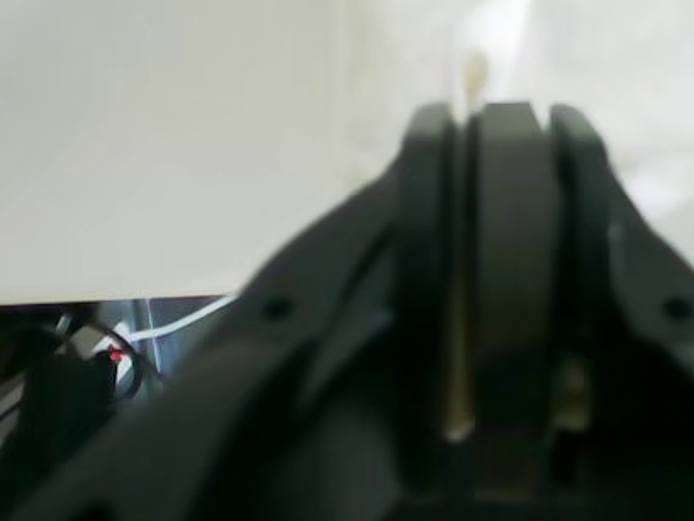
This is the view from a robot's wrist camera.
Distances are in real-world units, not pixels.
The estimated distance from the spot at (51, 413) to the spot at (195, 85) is 0.582 meters.
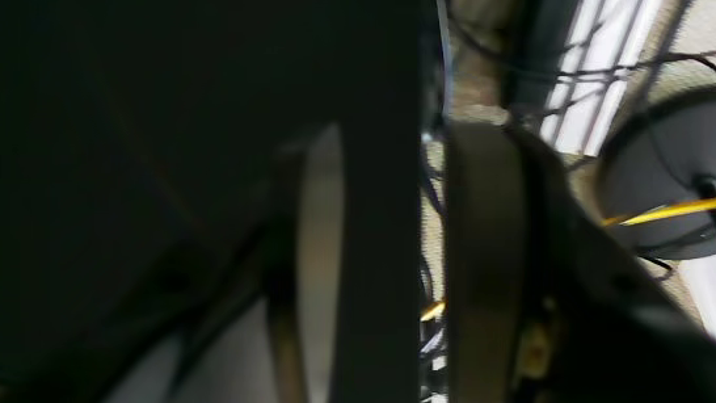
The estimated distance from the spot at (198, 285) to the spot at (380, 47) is 0.362 meters.
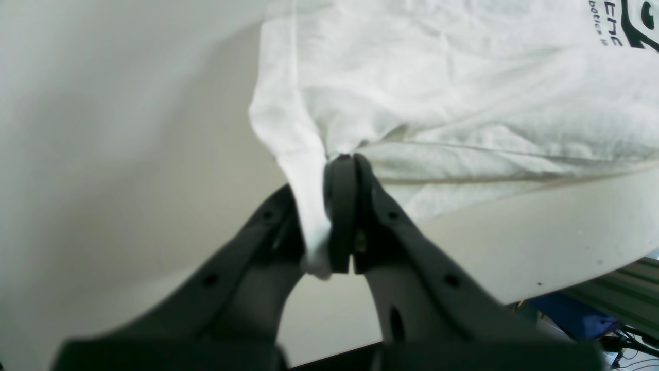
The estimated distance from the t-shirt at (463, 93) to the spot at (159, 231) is 0.251 meters.
